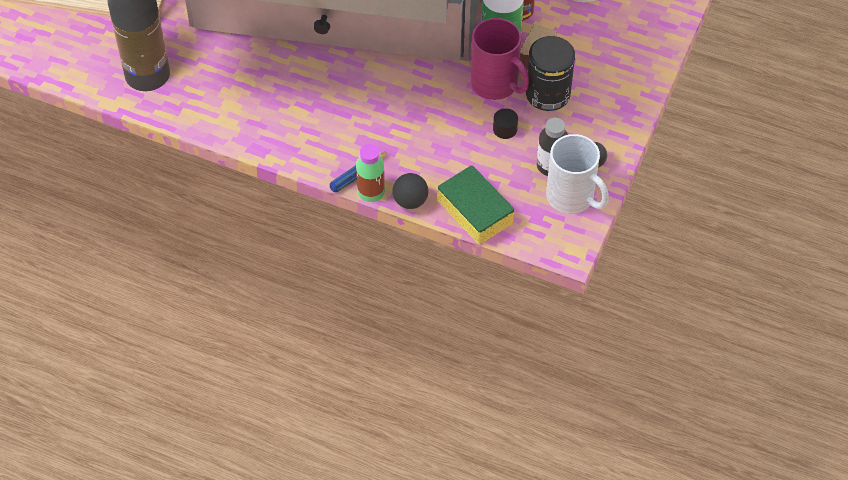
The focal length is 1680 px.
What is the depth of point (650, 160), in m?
3.58
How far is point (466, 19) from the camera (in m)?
2.74
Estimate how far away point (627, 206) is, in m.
3.51
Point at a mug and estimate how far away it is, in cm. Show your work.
Location: (497, 59)
Edges: (488, 19), (502, 98)
Size in the image = √((502 - 488)² + (98 - 19)²) = 80 px
True size ≈ 13.4 cm
Distance = focal length × true size / size in the image = 1680 × 13.4 / 80 = 281.4 cm
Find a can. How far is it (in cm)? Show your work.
Location: (550, 73)
Edges: (548, 110), (553, 36)
Size in the image = √((553 - 548)² + (110 - 36)²) = 74 px
True size ≈ 12.4 cm
Distance = focal length × true size / size in the image = 1680 × 12.4 / 74 = 281.5 cm
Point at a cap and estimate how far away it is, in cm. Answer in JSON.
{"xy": [505, 123], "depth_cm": 271.5}
